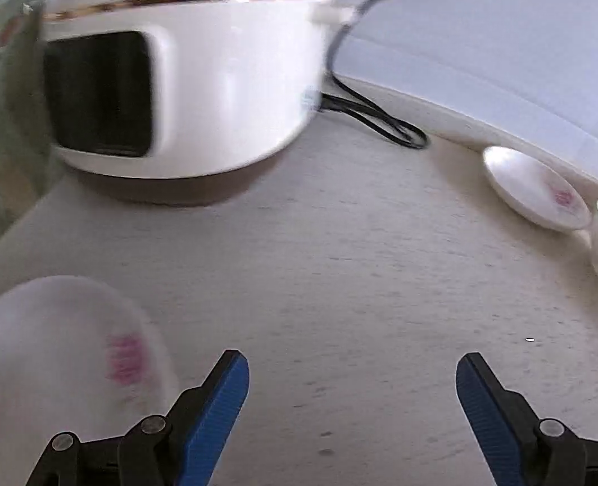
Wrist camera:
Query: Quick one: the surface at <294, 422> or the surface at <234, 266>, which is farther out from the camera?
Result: surface at <234, 266>
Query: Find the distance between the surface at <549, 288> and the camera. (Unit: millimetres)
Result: 259
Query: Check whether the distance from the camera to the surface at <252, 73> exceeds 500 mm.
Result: No.
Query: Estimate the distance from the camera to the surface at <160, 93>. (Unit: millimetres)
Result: 175
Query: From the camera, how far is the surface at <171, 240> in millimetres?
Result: 255
